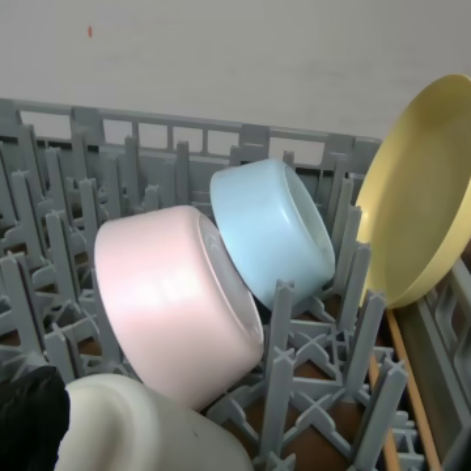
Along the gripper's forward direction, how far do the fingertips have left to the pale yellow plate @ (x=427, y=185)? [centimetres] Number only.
24.5
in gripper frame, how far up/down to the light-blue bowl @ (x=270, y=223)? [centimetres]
down by 3.8
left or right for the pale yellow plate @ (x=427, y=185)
right
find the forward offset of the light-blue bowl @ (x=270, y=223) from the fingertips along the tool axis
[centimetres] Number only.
17.3
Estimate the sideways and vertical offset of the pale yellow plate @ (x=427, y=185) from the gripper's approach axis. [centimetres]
right by 12.6 / down by 3.8
